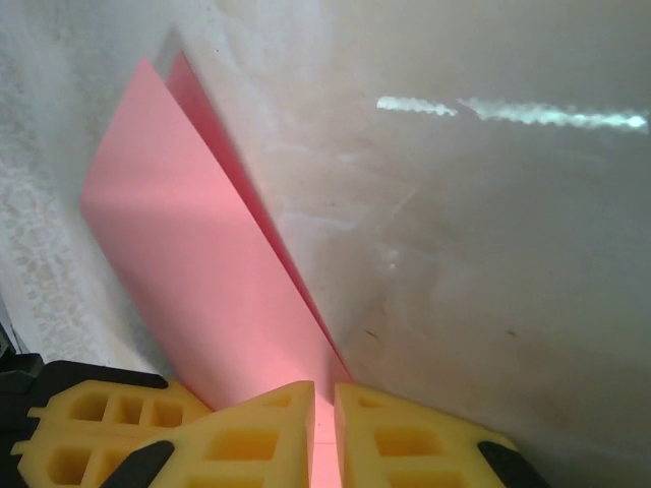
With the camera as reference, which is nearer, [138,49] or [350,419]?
[350,419]

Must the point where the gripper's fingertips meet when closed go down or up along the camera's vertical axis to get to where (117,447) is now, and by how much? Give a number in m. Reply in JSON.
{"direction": "down", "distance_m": 0.021}

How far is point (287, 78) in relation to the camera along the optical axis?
0.07 meters

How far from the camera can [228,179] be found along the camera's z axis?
0.09m

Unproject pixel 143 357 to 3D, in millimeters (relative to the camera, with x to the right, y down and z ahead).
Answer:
(-83, 50, 181)

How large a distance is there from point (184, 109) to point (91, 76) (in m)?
0.06

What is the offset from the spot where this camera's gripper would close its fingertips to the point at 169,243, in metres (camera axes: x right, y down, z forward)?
(-0.050, -0.037, 0.032)

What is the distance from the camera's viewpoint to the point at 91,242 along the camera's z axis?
0.18 metres

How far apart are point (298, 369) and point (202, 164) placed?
0.06m

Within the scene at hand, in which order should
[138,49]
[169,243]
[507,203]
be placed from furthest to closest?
[169,243], [138,49], [507,203]

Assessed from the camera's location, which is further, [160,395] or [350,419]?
[160,395]

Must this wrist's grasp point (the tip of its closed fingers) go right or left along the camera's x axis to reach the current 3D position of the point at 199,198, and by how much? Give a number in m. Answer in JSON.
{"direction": "left", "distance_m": 0.034}

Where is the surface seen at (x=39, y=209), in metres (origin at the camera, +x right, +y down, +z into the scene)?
(-0.170, -0.023, 0.235)

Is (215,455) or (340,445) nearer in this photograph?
(215,455)

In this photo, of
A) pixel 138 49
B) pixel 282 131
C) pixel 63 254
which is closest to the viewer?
pixel 282 131

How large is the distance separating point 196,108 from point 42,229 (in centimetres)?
21.3

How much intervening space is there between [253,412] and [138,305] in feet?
0.36

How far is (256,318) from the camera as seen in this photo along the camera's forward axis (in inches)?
4.08

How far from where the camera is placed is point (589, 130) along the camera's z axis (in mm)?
45

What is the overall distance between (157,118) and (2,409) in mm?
92

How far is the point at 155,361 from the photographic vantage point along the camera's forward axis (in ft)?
0.57

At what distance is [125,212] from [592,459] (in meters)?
0.14

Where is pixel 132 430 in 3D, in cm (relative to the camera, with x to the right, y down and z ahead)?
(-5.7, 5.4, 11.8)

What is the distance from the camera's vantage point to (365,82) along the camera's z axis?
62 millimetres

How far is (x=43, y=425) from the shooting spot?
11.1 cm

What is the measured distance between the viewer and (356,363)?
8.3 cm

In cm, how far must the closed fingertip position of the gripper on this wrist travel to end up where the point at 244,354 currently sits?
3.2
